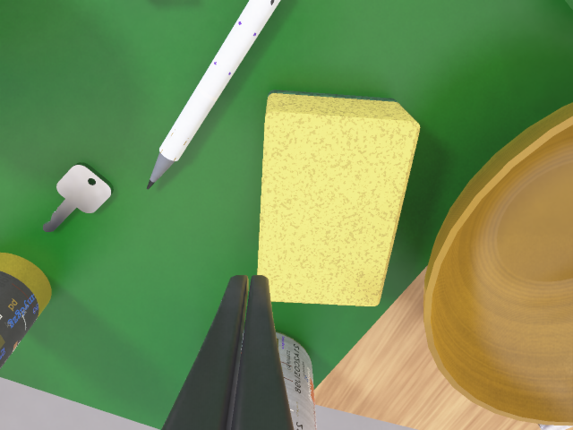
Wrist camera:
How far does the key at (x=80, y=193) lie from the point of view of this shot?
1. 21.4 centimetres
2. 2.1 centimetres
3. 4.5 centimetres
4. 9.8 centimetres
1. 21.4 centimetres
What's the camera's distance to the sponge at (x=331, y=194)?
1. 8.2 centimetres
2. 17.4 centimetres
2. 17.4 centimetres
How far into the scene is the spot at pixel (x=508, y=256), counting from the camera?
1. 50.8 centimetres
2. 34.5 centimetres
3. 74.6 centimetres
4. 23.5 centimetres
4. 23.5 centimetres
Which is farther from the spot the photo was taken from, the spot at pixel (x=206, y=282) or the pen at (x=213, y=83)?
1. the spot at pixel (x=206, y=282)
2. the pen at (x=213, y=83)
1. the spot at pixel (x=206, y=282)
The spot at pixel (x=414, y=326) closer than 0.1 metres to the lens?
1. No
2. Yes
1. No
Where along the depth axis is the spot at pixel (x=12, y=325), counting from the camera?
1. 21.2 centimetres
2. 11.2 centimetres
1. 21.2 centimetres
